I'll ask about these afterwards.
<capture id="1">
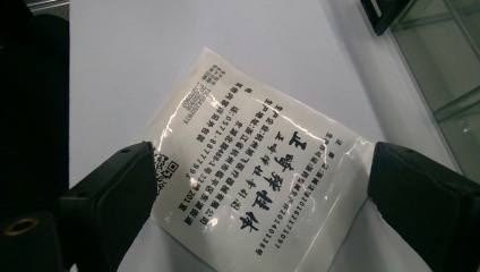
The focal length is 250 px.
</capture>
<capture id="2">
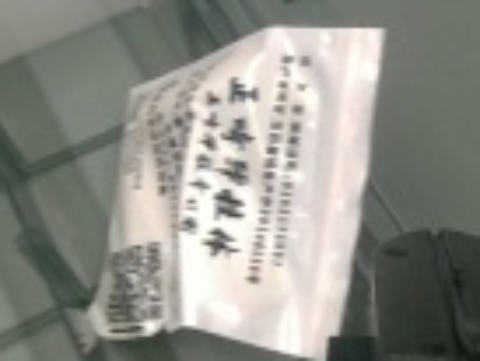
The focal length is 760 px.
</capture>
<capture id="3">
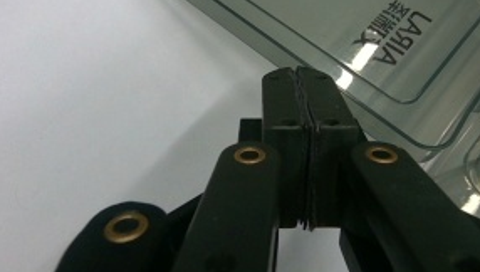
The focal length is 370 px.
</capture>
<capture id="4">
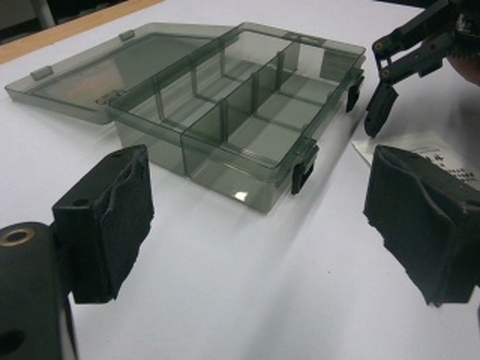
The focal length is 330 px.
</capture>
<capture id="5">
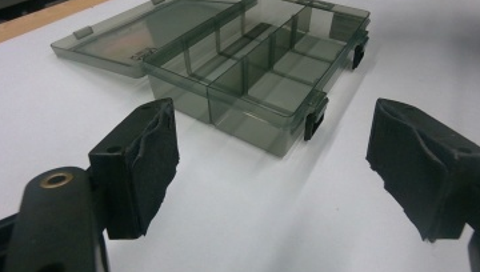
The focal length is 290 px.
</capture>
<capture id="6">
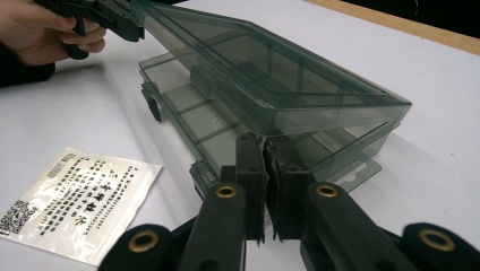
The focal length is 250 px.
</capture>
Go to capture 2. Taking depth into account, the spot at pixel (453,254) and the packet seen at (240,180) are 95 mm apart.
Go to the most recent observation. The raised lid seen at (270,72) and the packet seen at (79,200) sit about 210 mm from each other.
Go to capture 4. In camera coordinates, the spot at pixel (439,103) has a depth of 317 mm.
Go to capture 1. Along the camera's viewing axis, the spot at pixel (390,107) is 111 mm out.
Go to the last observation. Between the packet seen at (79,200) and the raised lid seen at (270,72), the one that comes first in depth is the packet.
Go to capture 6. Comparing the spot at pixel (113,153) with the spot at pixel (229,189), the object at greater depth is the spot at pixel (113,153).
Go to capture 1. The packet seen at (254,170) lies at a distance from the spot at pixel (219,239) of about 31 mm.
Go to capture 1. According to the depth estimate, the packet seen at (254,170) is 103 mm from the camera.
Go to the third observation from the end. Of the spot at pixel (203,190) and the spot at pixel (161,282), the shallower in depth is the spot at pixel (161,282).
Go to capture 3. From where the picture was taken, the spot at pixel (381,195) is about 64 mm away.
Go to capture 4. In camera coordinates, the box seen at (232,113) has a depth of 258 mm.
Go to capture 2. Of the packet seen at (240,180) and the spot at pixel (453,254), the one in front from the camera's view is the spot at pixel (453,254).
